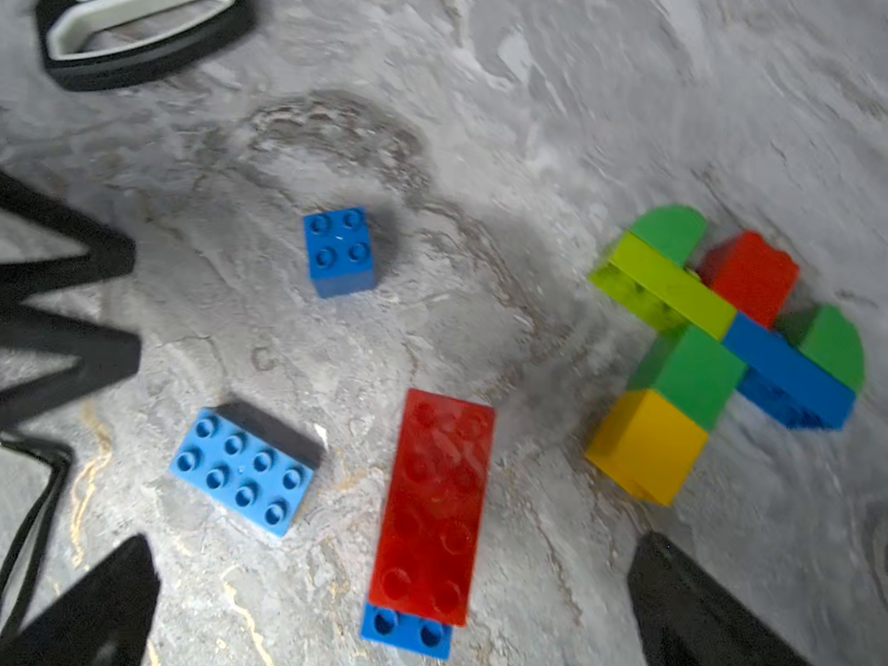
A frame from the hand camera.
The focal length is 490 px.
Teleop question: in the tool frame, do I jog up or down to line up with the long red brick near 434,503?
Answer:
down
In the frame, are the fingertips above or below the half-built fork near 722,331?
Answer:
below
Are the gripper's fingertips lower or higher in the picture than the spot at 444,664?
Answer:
higher
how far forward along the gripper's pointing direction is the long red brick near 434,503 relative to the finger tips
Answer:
5 cm
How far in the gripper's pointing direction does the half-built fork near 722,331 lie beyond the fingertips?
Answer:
14 cm
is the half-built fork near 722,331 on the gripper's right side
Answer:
yes
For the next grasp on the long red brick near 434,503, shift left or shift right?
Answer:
right
